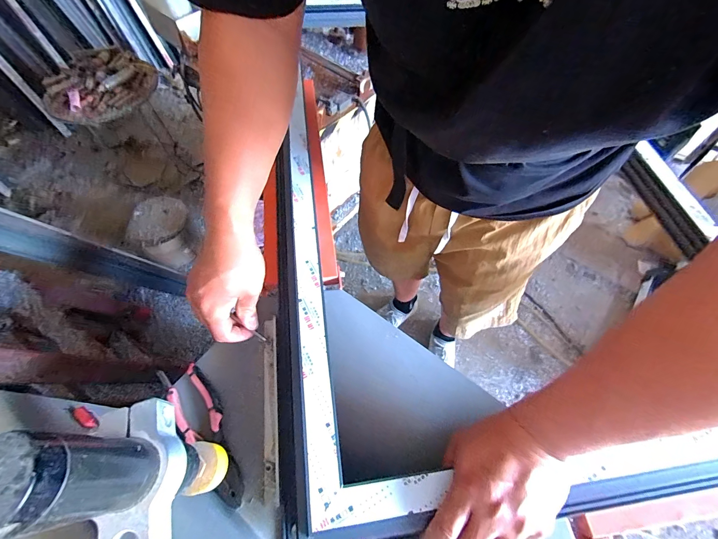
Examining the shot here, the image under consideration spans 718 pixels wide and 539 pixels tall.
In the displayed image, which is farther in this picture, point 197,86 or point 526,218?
point 197,86

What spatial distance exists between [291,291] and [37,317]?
78.2 cm

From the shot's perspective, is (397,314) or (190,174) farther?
(190,174)

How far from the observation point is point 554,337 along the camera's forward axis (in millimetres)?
1287

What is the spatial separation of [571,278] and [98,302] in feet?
6.715

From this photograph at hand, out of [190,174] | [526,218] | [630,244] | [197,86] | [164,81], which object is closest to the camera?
[526,218]

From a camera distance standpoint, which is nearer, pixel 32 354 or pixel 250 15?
pixel 250 15

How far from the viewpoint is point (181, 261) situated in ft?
4.681

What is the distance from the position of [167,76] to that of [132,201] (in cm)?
96.6

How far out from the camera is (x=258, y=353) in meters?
0.448

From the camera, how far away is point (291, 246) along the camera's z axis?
47.0 cm

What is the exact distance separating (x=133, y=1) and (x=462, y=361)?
8.951 ft

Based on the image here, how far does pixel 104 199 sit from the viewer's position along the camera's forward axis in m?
1.654

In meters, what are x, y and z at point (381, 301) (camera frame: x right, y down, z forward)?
(0.097, 0.137, 1.358)

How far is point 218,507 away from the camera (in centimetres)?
35.4

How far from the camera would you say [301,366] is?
1.264 feet

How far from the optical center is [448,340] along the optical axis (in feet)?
3.781

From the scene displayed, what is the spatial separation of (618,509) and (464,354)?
895mm

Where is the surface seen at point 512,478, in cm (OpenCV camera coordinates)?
(14.5, 19.8, 30.1)

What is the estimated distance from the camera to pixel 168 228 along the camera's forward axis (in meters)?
1.317

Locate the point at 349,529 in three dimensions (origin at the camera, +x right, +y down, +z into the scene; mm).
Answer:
(-9, 258, 314)

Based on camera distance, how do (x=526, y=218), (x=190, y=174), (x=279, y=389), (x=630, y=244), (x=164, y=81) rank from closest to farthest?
(x=279, y=389) < (x=526, y=218) < (x=630, y=244) < (x=190, y=174) < (x=164, y=81)

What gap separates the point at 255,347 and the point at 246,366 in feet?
0.091
